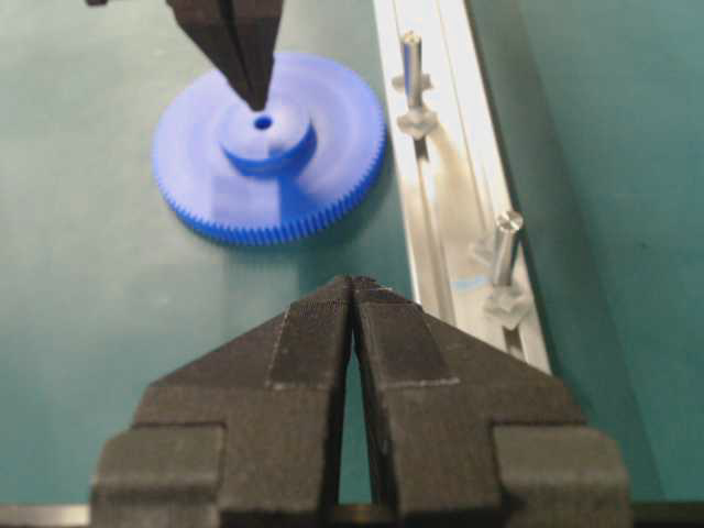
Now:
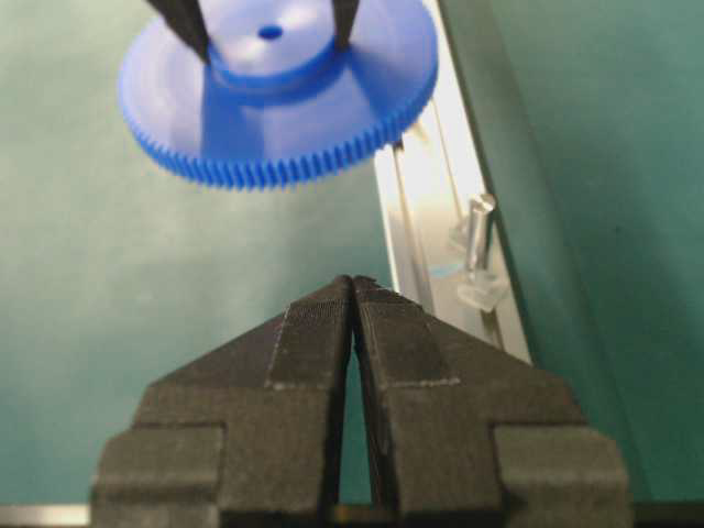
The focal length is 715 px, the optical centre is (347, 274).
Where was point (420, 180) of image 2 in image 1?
[444, 191]
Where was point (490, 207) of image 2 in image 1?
[517, 226]
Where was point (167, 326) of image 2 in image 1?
[184, 330]
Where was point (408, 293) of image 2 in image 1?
[428, 303]
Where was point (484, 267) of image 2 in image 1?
[508, 284]
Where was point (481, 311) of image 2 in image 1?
[503, 328]
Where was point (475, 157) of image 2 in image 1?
[501, 169]
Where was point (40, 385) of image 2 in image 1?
[54, 386]
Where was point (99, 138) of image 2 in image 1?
[118, 134]
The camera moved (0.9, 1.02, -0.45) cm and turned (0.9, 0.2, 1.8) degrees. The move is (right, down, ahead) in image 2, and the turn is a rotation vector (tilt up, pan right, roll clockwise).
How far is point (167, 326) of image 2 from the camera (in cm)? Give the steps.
In image 1: (184, 330)
Lens distortion: small
Without the rotation = (184, 330) rotated by (-0.9, -0.2, -1.8) degrees = (183, 347)
Disparity in y = 347 - 326 = 21 px
Pixels from centre = 347 - 274 = 73 px
Depth = (focal length * move down - pixels from centre * move ahead) / disparity = (715 * 1.02 - 73 * (-0.45)) / 21 = (729.3 - (-32.85)) / 21 = 762.15 / 21 = 36.3 cm
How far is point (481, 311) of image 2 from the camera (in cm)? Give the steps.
In image 1: (503, 328)
Lens distortion: small
Without the rotation = (503, 328) rotated by (-0.9, -0.2, -1.8) degrees = (502, 334)
Disparity in y = 334 - 311 = 23 px
Pixels from centre = 334 - 274 = 60 px
Depth = (focal length * move down - pixels from centre * move ahead) / disparity = (715 * 1.02 - 60 * (-0.45)) / 23 = (729.3 - (-27)) / 23 = 756.3 / 23 = 32.9 cm
